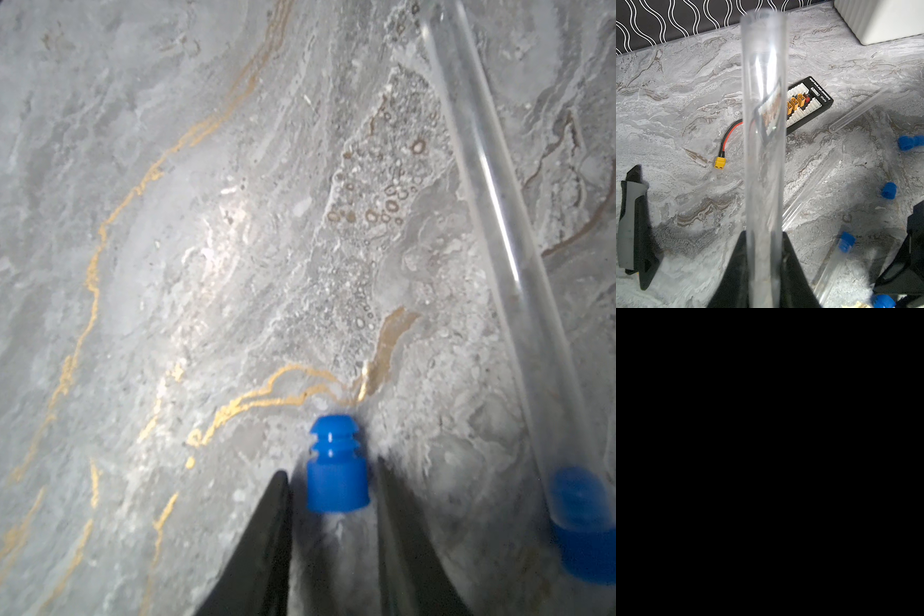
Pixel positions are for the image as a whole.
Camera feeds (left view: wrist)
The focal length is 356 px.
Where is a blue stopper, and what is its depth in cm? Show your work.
Pixel: (337, 475)
Endpoints: (307, 464), (367, 463)
Apparent size = √((367 − 307)² + (464 − 463)²) = 60 px
Physical size ≈ 1.6 cm
Depth = focal length × physical size ÷ apparent size = 356 × 1.6 ÷ 60 = 9.5 cm
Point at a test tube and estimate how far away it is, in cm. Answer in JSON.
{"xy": [501, 244], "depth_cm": 10.8}
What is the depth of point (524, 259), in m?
0.107
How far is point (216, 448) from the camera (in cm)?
10.2
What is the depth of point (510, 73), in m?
0.117
